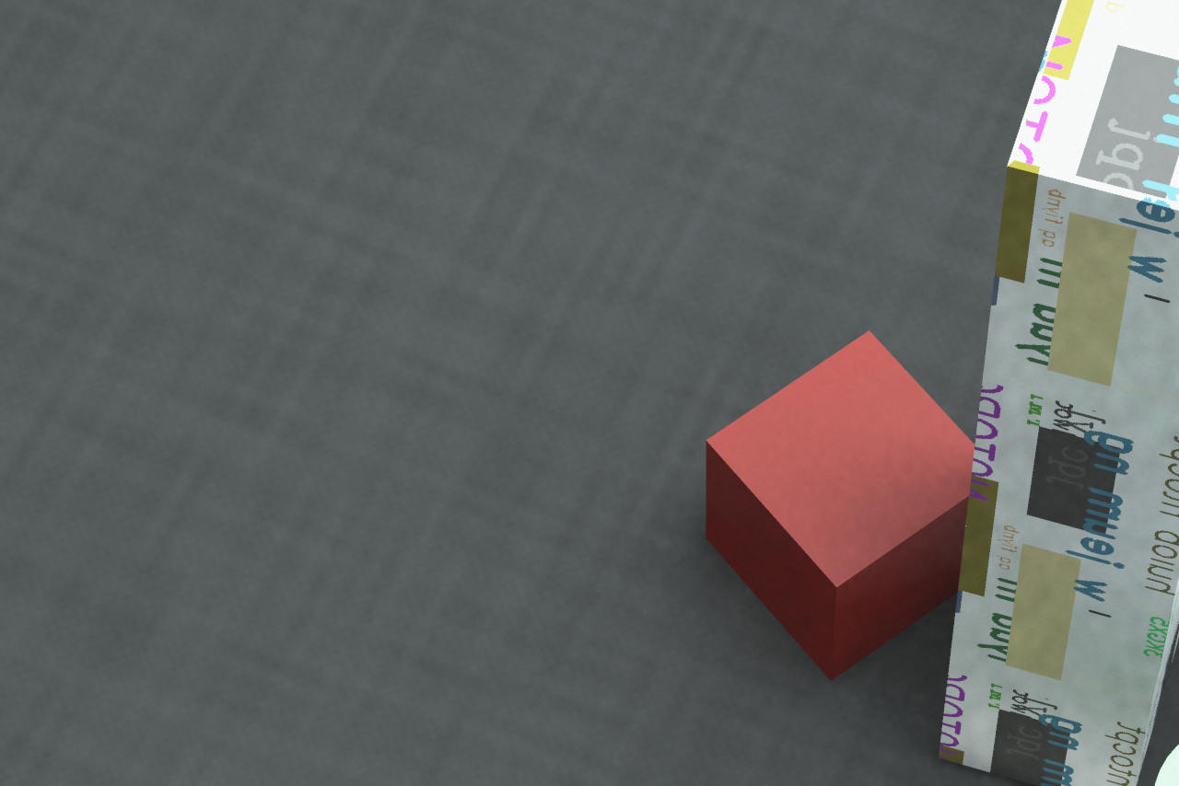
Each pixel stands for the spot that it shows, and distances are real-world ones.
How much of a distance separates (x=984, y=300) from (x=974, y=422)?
0.028 meters

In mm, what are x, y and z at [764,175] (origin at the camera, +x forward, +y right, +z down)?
(868, 35, -44)

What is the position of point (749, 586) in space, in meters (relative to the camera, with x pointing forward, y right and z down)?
(0.821, 0.031, 0.037)

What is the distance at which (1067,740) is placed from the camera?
77.7 cm

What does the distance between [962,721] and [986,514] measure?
8.0cm

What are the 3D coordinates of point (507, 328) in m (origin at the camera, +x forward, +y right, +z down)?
(0.852, -0.016, -0.013)

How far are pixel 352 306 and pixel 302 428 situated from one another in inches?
1.15

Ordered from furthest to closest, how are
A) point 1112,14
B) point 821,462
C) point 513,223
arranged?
1. point 513,223
2. point 821,462
3. point 1112,14

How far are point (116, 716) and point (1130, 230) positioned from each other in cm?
26.4

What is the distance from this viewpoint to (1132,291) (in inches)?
25.25

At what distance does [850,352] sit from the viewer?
802 mm

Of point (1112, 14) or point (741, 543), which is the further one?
point (741, 543)

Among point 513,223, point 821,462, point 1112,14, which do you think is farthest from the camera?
point 513,223

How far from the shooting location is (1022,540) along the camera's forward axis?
2.356 feet

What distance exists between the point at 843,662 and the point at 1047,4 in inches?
6.35

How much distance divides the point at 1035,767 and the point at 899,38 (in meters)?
0.172

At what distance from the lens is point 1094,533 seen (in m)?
0.708

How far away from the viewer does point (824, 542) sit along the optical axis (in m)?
0.782

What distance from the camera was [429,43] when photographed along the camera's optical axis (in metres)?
0.886

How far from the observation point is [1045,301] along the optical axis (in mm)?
652

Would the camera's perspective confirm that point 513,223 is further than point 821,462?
Yes

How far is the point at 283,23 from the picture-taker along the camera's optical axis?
0.890 metres
